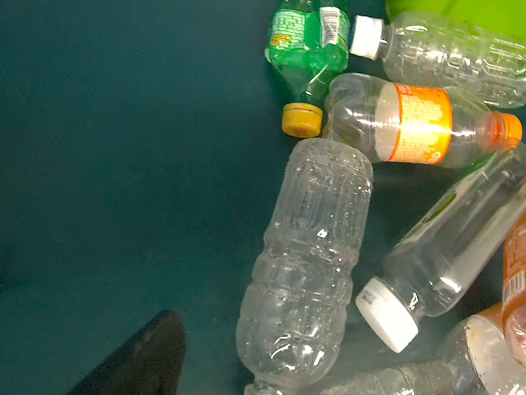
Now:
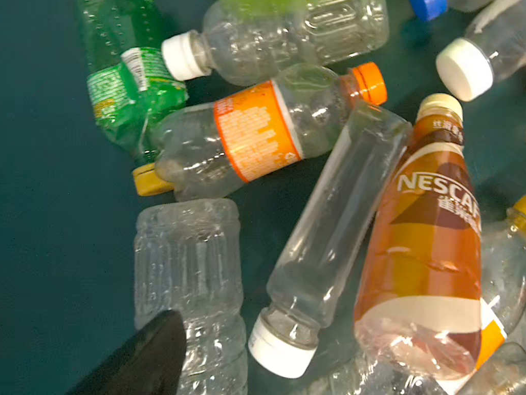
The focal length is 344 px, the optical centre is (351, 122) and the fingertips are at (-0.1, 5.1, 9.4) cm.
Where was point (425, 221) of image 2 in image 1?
out of view
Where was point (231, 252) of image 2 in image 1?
[367, 211]
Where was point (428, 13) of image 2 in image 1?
out of view
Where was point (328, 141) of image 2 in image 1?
[467, 158]
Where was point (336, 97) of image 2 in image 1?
[486, 127]
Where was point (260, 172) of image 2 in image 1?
[406, 157]
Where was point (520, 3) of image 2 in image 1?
out of view
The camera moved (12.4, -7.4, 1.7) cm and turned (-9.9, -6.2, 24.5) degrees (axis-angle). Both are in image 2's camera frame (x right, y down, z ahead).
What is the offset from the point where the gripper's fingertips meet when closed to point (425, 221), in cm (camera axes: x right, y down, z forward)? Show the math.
Match in image 1: out of view, so can't triangulate
Depth ~ 16.4 cm
Right of the camera ~ 3.6 cm
Down from the camera ~ 4.3 cm
Offset = (right, down, depth) - fingertips = (3.6, 4.3, 16.4) - (-0.1, 5.1, 9.4) = (3.7, -0.8, 7.0) cm
Between the fingers? no
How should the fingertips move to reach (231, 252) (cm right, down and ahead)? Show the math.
Match in image 1: (367, 211)
Lens distortion: small
Without the rotation = (367, 211) rotated by (9.9, 6.2, -24.5) degrees = (426, 130)
Shift in x = 426 - 231 = 195 px
Pixels from centre = 426 - 351 = 75 px
Depth = (focal length * move right - pixels from centre * move ahead) / shift = (344 * 12.4 - 75 * 1.7) / 195 = (4265.6 - 127.5) / 195 = 4138.1 / 195 = 21.2 cm
Right of the camera ~ -7.3 cm
Down from the camera ~ 7.4 cm
Offset = (right, down, depth) - fingertips = (-7.3, 7.4, 21.2) - (-0.1, 5.1, 9.4) = (-7.2, 2.3, 11.8) cm
Between the fingers? no
